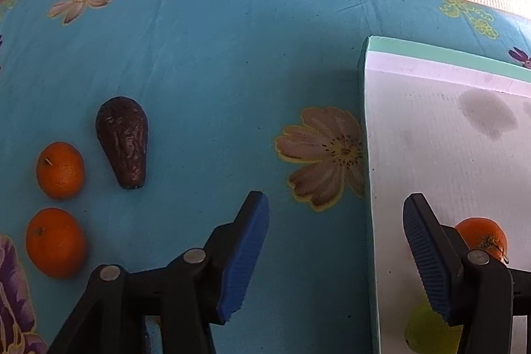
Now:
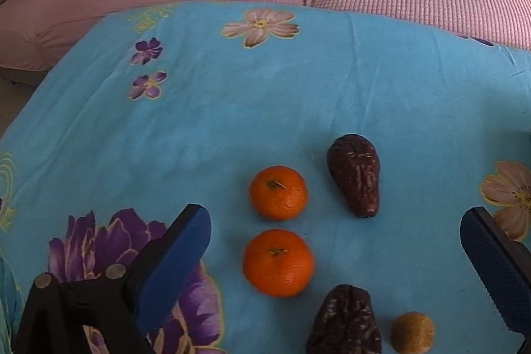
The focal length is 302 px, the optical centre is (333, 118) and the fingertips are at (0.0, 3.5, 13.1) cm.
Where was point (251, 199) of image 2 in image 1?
[38, 180]
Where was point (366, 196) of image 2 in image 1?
[125, 164]
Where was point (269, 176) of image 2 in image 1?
[44, 154]
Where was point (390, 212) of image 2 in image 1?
[161, 180]
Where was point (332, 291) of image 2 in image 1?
[92, 273]
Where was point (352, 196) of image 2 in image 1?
[115, 165]
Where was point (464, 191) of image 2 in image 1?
[252, 147]
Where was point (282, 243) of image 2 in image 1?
[44, 222]
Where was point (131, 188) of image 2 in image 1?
out of view
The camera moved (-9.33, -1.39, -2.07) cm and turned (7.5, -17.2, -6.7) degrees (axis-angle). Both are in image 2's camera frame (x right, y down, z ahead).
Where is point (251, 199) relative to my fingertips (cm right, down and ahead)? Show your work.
Match in image 1: (38, 180)
Lens distortion: too large to triangulate
Depth ≈ 18.0 cm
Right of the camera ≈ -5.1 cm
Down from the camera ≈ 5.1 cm
Offset = (right, down, depth) − fingertips = (-5.1, 5.1, 18.0) − (0.0, 3.5, 13.1) = (-5.1, 1.6, 4.9) cm
Between the fingers? no
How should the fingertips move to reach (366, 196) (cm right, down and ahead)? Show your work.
Match in image 1: (125, 164)
Lens distortion: too large to triangulate
Depth ≈ 18.2 cm
Right of the camera = (x − centre x) × depth ÷ focal length = (366 − 333) × 18.2 ÷ 302 = 2.0 cm
Down from the camera = (y − centre y) × depth ÷ focal length = (196 − 118) × 18.2 ÷ 302 = 4.7 cm
Offset = (right, down, depth) − fingertips = (2.0, 4.7, 18.2) − (0.0, 3.5, 13.1) = (2.0, 1.2, 5.1) cm
Between the fingers? no
